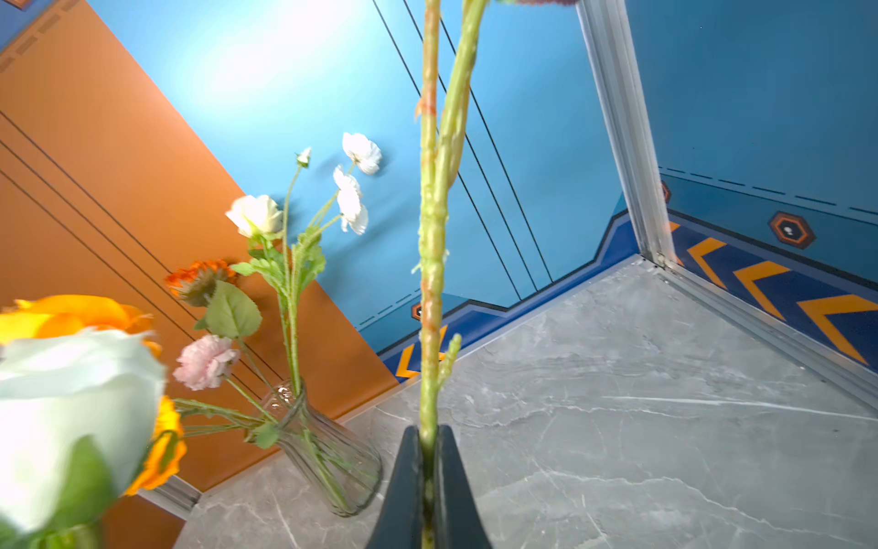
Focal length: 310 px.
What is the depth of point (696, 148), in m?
0.423
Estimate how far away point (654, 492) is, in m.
0.329
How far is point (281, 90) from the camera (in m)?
0.457
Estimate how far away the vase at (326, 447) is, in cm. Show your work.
Actual size ≈ 22.9 cm
Endpoints: (275, 387), (371, 501)
Size in the image = √((371 − 275)² + (501 − 387)²) = 149 px
Distance from the camera = focal length × actual size ÷ size in the image = 310 × 22.9 ÷ 149 = 47.6 cm
